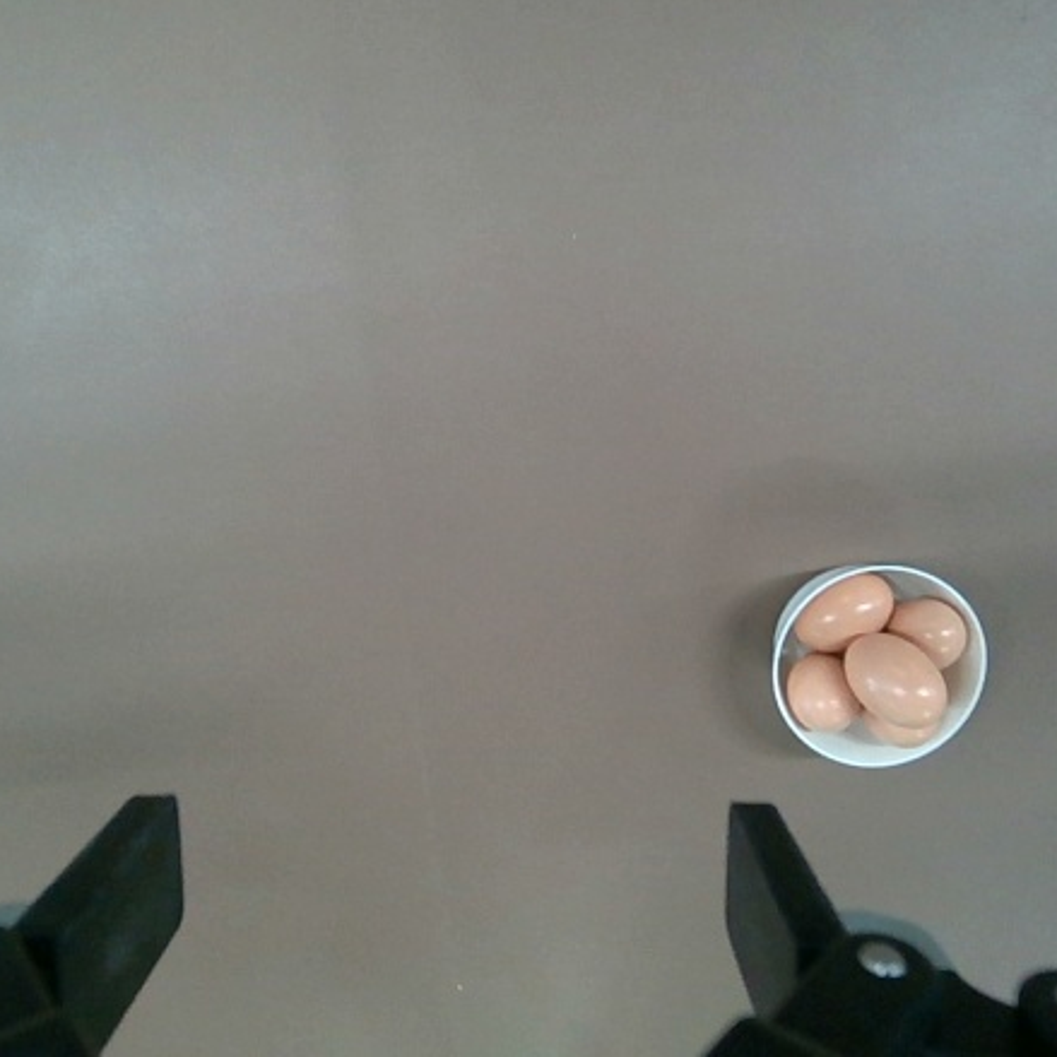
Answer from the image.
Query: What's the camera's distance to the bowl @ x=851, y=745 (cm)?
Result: Depth: 52.7 centimeters.
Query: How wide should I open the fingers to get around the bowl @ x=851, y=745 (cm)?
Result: 11.7 centimeters
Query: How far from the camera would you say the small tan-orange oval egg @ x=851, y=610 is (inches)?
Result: The small tan-orange oval egg @ x=851, y=610 sits about 20.4 inches away.
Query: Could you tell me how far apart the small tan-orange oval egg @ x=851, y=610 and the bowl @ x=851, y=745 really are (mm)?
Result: Roughly 79 millimeters in a straight line.
